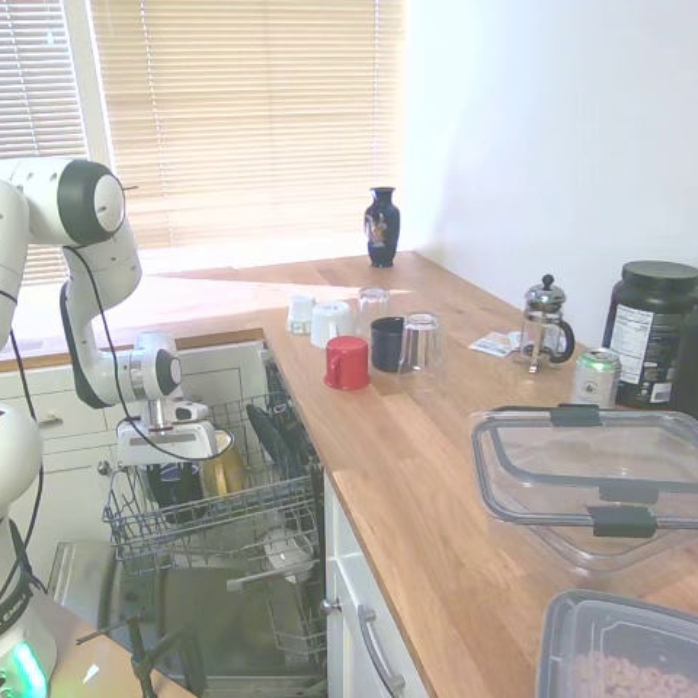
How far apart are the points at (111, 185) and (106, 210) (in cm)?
3.1
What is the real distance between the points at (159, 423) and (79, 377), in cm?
18.4
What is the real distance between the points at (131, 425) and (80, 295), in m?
0.36
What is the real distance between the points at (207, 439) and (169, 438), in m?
0.08
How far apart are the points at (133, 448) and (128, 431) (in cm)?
3.5
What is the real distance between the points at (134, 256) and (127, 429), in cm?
41.2
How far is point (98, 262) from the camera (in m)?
0.82
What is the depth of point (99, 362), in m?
1.00
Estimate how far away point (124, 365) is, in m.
1.00
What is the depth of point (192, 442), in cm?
109.1
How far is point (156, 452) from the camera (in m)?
1.11
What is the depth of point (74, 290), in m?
0.87
